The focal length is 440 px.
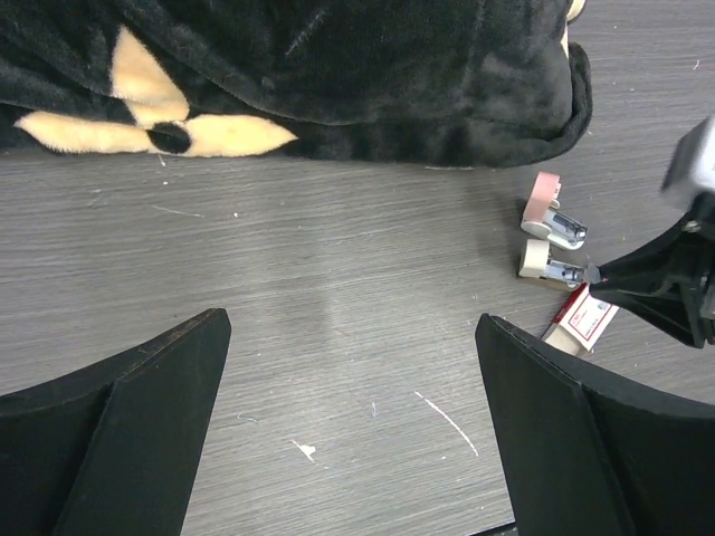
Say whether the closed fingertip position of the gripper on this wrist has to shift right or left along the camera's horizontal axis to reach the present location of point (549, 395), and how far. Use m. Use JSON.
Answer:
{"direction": "right", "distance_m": 0.044}

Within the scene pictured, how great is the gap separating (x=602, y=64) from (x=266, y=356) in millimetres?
418

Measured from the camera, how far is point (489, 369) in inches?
5.30

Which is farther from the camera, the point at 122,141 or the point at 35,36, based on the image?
the point at 122,141

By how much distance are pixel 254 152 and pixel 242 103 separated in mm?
49

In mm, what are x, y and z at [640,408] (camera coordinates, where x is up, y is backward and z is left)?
(-22, -70, -45)

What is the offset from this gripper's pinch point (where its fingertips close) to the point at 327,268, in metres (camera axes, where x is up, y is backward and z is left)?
(0.018, -0.199, 0.021)

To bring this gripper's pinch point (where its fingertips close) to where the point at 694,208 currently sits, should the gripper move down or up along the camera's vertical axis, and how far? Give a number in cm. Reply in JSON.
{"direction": "up", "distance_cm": 4.4}

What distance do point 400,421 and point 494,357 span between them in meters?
0.24

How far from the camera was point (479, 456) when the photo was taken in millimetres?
367

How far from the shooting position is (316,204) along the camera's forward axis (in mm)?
350

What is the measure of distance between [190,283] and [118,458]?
0.846 feet

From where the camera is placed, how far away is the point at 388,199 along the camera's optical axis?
0.36 m

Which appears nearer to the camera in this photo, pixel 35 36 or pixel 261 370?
pixel 35 36

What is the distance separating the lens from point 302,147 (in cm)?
32.5

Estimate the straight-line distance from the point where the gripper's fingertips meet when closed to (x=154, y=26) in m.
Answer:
0.18

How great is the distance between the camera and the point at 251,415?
328 mm

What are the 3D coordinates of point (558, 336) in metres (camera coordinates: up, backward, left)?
(-0.060, -0.387, -0.178)

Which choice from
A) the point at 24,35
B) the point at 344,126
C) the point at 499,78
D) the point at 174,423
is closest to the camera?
the point at 174,423

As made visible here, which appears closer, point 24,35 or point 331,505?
point 24,35

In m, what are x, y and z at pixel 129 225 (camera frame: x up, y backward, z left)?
(0.032, -0.317, 0.166)

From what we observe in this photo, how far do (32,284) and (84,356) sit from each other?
0.201ft

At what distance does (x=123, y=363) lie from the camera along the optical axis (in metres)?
0.09

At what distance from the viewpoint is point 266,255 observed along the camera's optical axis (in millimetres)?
338

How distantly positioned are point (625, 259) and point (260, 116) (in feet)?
0.91

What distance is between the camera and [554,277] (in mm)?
378

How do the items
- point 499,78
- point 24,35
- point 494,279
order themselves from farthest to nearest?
point 494,279
point 499,78
point 24,35
